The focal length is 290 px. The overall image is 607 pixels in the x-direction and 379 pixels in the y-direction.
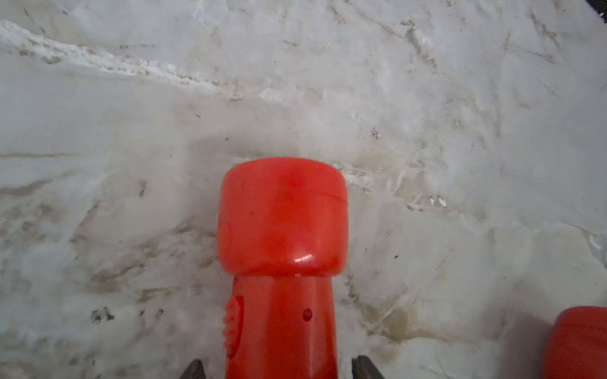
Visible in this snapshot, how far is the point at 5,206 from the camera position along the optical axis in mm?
99

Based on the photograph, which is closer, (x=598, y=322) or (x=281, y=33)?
(x=598, y=322)

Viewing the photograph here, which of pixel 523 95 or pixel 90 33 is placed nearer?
pixel 90 33

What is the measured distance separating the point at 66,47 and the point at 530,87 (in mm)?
258

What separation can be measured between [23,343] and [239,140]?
0.11 m

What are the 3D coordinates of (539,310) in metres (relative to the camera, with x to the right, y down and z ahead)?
(0.114, 0.056, 0.148)

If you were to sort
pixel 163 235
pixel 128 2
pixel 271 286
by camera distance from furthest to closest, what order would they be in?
pixel 128 2 → pixel 163 235 → pixel 271 286

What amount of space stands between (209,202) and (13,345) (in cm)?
8.0

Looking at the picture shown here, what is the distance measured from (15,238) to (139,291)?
4.9 cm

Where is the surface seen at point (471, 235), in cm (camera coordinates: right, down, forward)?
(8.3, 2.2, 15.1)

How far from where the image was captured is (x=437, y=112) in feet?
0.56

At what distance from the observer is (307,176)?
90 mm

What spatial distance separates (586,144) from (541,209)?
62 millimetres

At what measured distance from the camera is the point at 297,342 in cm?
7.8

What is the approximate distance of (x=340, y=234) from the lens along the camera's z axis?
9.3 cm

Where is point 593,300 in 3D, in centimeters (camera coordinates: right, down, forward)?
(14.8, 5.4, 15.9)

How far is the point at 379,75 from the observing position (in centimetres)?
16.8

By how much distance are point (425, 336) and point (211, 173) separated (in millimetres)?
115

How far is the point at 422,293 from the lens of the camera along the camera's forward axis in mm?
134

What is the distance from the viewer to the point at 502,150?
0.575 feet

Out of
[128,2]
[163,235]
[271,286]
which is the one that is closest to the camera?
[271,286]

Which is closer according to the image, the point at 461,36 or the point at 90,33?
the point at 90,33

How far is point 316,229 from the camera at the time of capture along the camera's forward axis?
86 mm
